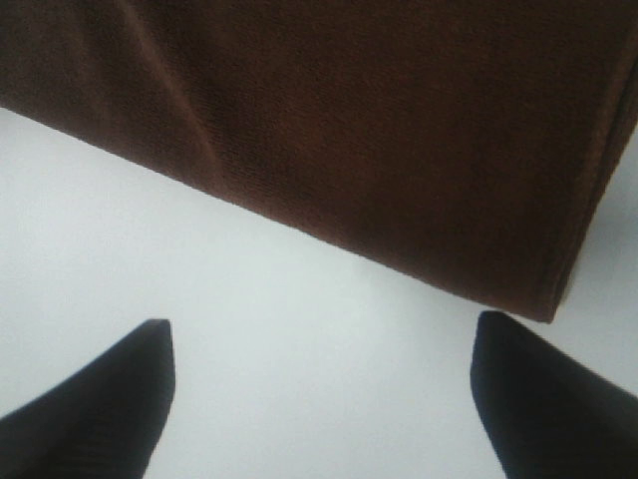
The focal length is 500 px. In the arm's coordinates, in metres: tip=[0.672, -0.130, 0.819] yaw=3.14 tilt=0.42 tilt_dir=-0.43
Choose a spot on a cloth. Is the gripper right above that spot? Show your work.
Cloth: at (349, 131)
Where the gripper would land: (387, 271)
Error right in the image ≈ -0.016 m
Error up in the image ≈ 0.051 m
Image right, in the arm's axes = (cos(yaw), sin(yaw)) = (cos(3.14), sin(3.14)) = (-1.000, 0.002)
Image up, in the arm's axes = (-sin(yaw), cos(yaw)) = (-0.002, -1.000)
Move = error right × image right + error up × image up = -0.016 × (-1.000, 0.002) + 0.051 × (-0.002, -1.000) = (0.016, -0.051) m
Target = tip + move = (0.672, -0.130) + (0.016, -0.051) = (0.688, -0.181) m
Length of the move = √(0.016² + (-0.051)²) = 0.053 m
Lined up (within 0.02 m)? 0.053 ≥ 0.02, so no
